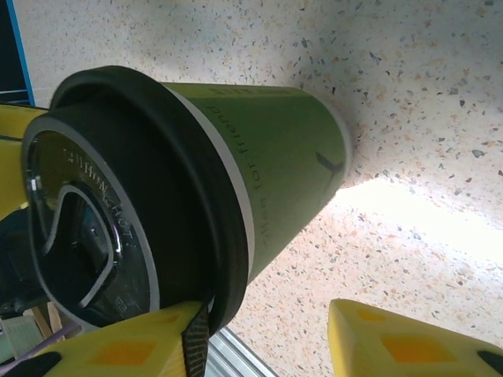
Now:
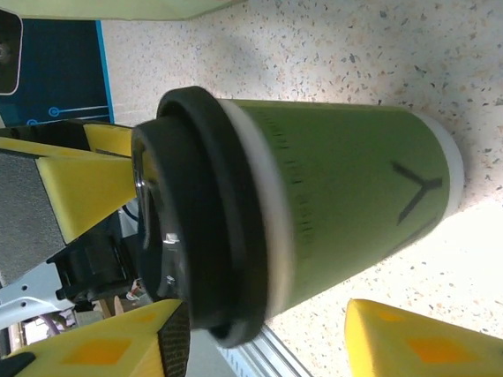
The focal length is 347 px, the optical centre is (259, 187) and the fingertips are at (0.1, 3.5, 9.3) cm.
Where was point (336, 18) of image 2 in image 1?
out of view
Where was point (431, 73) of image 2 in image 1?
[386, 61]
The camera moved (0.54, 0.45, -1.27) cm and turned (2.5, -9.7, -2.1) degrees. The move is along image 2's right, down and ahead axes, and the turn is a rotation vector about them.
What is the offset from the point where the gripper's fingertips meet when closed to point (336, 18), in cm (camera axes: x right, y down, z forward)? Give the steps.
Same point in image 1: out of view, so can't triangulate
Depth ~ 18.9 cm
Right of the camera = (x - centre x) * depth / focal length = (336 - 259) * 18.9 / 347 = 4.2 cm
Down from the camera = (y - centre y) * depth / focal length = (18 - 187) * 18.9 / 347 = -9.2 cm
Offset = (right, down, depth) - fingertips = (4.2, -9.2, 18.9) - (0.1, 3.5, 9.3) = (4.1, -12.7, 9.6) cm
Between the fingers? no
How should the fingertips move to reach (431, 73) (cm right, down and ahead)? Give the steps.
Same point in image 1: (386, 61)
Lens distortion: small
With the camera's turn undone = (386, 61) rotated by (-2.5, 9.7, 2.1) degrees = (460, 74)
Disparity in x = 460 - 431 = 29 px
Pixels from centre = 460 - 259 = 201 px
Depth = (focal length * move right - pixels from centre * move ahead) / disparity = (347 * 0.54 - 201 * (-1.27)) / 29 = (187.38 - (-255.27)) / 29 = 442.65 / 29 = 15.3 cm
Right of the camera = (x - centre x) * depth / focal length = (431 - 259) * 15.3 / 347 = 7.6 cm
Down from the camera = (y - centre y) * depth / focal length = (73 - 187) * 15.3 / 347 = -5.0 cm
Offset = (right, down, depth) - fingertips = (7.6, -5.0, 15.3) - (0.1, 3.5, 9.3) = (7.5, -8.5, 6.0) cm
Between the fingers? no
